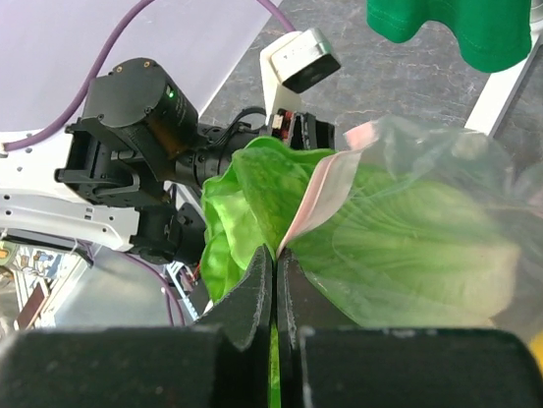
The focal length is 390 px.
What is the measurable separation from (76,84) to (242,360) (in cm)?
78.3

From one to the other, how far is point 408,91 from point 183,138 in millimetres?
359

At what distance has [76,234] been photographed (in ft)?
1.64

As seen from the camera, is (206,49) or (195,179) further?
(206,49)

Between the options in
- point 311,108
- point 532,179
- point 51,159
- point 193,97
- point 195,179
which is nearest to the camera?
point 195,179

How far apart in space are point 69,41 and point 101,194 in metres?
0.47

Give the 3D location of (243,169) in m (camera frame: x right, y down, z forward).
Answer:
(-0.012, -0.014, 0.160)

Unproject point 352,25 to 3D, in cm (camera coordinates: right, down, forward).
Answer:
(13.4, -29.2, 61.9)

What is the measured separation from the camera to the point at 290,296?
0.310ft

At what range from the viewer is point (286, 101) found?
11.33 inches

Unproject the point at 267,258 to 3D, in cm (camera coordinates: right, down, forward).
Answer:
(-0.1, 1.8, 13.0)

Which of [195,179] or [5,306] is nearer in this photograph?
[195,179]

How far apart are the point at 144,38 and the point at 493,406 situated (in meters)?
0.81

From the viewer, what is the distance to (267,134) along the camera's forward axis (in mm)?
274

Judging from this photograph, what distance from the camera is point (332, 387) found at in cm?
3.1

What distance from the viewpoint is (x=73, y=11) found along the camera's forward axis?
2.090ft

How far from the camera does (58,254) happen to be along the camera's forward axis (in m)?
0.93

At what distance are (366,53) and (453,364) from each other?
2.033ft

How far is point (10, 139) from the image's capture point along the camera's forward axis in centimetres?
35.0

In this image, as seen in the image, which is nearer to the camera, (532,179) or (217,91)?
(532,179)

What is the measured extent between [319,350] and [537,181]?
1.486ft

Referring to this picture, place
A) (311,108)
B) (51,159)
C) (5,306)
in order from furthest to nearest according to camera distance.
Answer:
(5,306)
(311,108)
(51,159)

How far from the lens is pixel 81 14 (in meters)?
0.65
